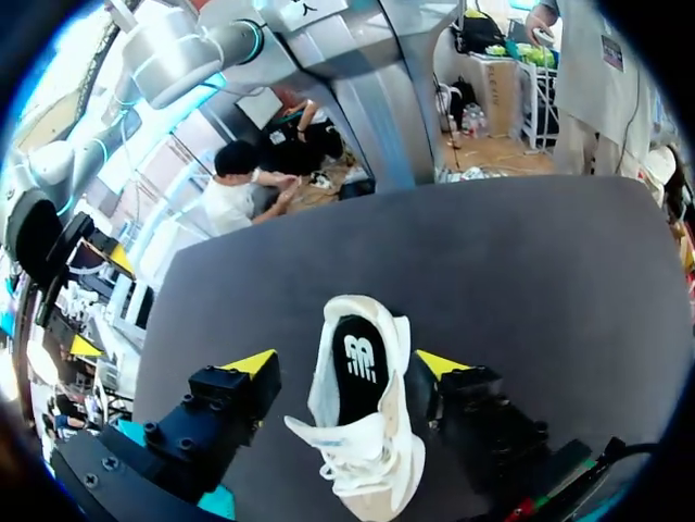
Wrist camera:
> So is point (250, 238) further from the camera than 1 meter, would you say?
no
